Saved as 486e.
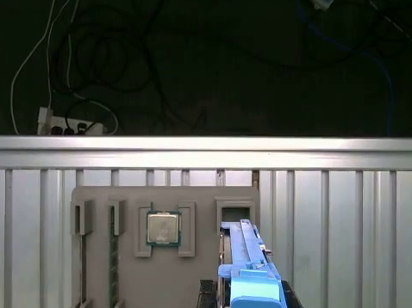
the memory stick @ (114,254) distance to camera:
0.372 metres.
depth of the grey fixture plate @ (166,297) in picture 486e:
0.375 metres.
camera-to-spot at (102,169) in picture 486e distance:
0.392 metres.
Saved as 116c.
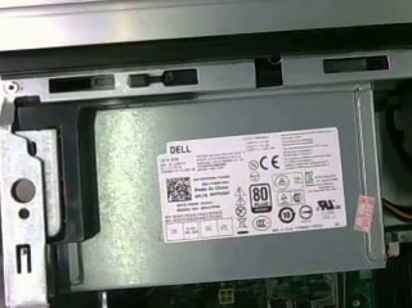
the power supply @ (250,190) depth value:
0.216 metres.
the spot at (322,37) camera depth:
0.202 metres.
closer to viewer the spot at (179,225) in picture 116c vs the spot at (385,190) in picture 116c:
The spot at (179,225) in picture 116c.
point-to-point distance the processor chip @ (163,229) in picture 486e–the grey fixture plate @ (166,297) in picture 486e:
0.078 metres.
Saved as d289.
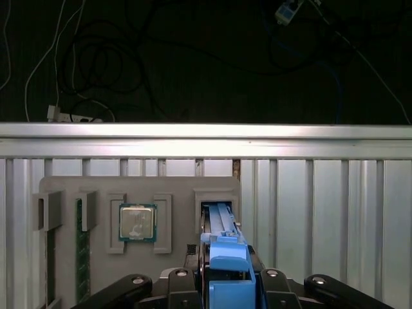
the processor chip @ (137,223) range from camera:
0.253 metres.
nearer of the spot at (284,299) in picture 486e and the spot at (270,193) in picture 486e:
The spot at (284,299) in picture 486e.
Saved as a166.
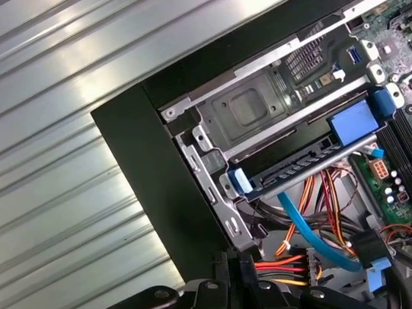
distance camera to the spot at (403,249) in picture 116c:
0.344 metres.
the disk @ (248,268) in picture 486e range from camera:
0.144 metres.
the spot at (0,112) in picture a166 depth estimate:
0.362 metres.
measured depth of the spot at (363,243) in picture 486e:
0.381 metres.
